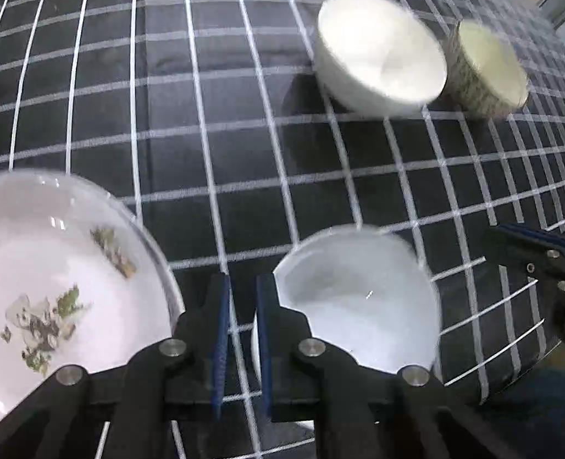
Need depth of point (77, 46) from the camera. -> approximately 219 millimetres
Going by depth from the camera, is point (184, 64) the nearer one relative to point (87, 429)? (Y/N) -> N
Hey, which is nearer the camera, point (280, 235) or point (505, 139)? -> point (280, 235)
